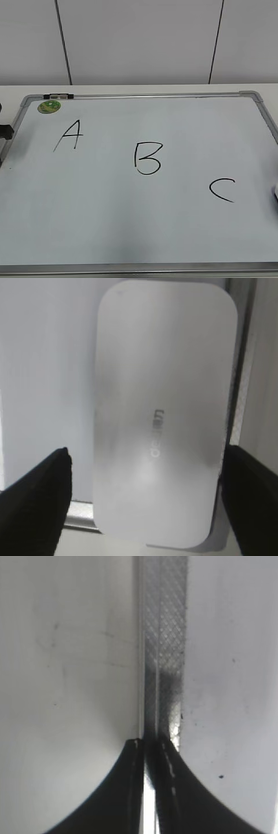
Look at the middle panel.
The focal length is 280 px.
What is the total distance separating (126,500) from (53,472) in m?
0.059

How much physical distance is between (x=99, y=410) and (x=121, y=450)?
0.074ft

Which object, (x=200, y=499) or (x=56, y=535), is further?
(x=200, y=499)

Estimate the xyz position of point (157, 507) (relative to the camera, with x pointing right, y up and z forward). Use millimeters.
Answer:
(10, -46, 147)

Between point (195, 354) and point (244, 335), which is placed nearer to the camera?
point (195, 354)

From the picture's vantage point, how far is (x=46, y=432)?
18.1 cm

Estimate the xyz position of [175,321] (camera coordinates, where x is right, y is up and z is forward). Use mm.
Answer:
(17, 43, 128)

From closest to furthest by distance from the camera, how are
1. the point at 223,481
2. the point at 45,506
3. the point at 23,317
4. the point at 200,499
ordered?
the point at 45,506
the point at 223,481
the point at 200,499
the point at 23,317

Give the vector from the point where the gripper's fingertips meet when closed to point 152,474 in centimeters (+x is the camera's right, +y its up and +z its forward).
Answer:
(0.4, -0.8, 2.1)

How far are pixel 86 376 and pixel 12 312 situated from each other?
5.5 cm

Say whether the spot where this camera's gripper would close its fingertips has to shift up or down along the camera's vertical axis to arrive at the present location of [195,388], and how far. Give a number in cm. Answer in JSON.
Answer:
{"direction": "up", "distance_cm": 3.4}

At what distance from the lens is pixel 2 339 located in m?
0.170

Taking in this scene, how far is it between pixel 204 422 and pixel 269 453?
6.2cm

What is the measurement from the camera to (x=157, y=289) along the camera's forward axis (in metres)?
0.128

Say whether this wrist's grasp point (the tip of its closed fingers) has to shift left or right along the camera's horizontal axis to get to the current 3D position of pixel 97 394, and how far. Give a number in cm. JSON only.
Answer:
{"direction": "left", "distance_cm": 2.3}

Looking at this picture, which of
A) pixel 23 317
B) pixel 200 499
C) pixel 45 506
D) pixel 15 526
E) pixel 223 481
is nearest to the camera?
pixel 15 526

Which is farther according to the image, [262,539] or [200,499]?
[200,499]

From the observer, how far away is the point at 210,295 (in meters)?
0.125

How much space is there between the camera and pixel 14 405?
179 mm

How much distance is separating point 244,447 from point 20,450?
14.0 cm

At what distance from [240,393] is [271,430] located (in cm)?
3.1

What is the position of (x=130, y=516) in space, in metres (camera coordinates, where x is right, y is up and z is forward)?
(-0.004, -0.051, 0.150)

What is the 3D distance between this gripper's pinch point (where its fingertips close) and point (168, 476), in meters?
0.025

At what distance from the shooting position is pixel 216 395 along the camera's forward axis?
5.10 inches

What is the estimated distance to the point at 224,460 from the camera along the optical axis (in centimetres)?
11.7

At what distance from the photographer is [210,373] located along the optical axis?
128 mm

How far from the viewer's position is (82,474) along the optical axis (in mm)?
184
